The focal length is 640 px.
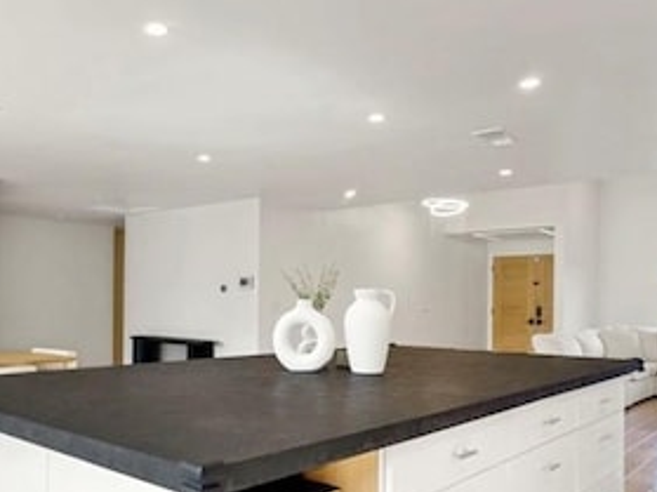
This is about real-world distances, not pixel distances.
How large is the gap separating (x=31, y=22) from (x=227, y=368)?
5.45ft

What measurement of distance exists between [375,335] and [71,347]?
731 centimetres

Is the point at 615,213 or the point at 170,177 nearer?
the point at 170,177

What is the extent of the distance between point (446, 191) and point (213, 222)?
268 cm

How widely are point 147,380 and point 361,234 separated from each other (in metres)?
7.24

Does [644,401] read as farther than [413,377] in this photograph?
Yes

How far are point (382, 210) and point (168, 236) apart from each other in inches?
127

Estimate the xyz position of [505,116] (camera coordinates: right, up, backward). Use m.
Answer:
(1.05, 0.79, -4.33)

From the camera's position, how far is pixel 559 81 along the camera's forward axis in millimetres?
3681

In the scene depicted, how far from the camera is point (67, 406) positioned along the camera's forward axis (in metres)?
1.45

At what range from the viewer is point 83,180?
5.90 m

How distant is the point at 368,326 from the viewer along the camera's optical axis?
2306 mm

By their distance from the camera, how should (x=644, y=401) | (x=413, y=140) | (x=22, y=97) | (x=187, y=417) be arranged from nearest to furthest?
(x=187, y=417) < (x=22, y=97) < (x=413, y=140) < (x=644, y=401)

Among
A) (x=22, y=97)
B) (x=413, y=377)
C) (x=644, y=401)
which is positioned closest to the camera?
(x=413, y=377)

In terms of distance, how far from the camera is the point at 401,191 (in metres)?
7.08

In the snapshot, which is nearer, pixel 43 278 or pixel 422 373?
pixel 422 373

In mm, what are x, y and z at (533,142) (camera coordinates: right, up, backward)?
(1419, 727, -5038)

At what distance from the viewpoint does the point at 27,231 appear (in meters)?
7.99

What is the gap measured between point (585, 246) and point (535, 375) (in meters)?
8.23

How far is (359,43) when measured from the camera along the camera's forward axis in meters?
3.02

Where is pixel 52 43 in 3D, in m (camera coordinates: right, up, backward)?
(-1.27, 0.92, -2.81)

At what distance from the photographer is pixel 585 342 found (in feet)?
25.1

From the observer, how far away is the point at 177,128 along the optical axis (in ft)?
14.1
